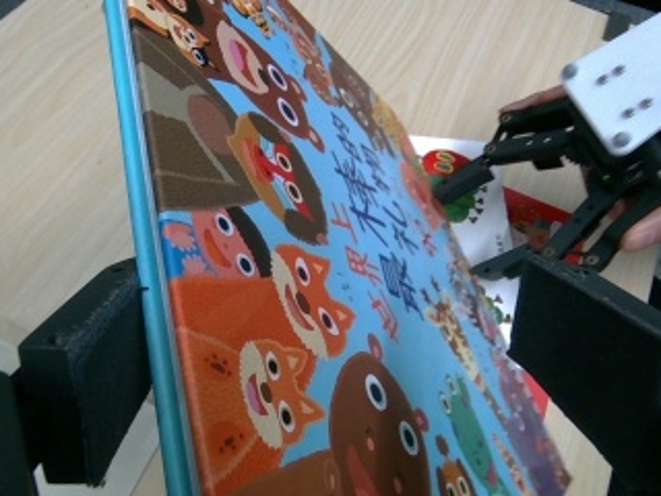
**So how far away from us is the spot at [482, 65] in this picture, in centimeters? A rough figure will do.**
About 43 cm

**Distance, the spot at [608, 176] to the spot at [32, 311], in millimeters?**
About 368 mm

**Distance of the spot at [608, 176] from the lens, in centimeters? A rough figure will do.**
About 26 cm

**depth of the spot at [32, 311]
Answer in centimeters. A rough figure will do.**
About 29 cm

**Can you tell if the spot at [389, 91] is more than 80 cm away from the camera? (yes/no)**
No

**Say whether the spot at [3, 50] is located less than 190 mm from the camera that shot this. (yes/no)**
No

